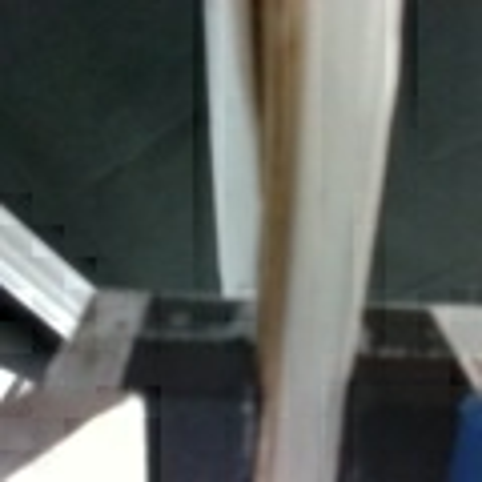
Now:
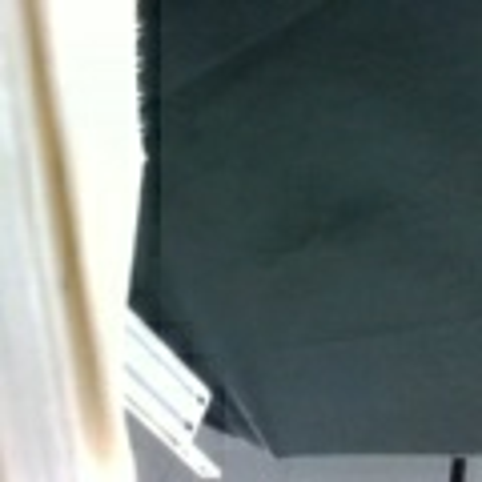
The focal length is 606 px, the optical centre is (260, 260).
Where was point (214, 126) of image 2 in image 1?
[172, 179]
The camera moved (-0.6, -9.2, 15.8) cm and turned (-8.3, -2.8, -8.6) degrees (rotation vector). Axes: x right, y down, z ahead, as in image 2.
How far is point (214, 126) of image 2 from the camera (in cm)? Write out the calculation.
Match in image 1: (172, 179)
Lens distortion: small
Without the rotation = (172, 179) rotated by (8.3, 2.8, 8.6) degrees = (220, 78)
Shift in y = 78 - 126 = -48 px
Pixels from centre = 78 - 260 = -182 px
Depth = (focal length * move down - pixels from centre * move ahead) / shift = (606 * (-9.2) - (-182) * 15.8) / (-48) = (-5575.2 - (-2875.6)) / (-48) = -2699.6 / (-48) = 56.2 cm
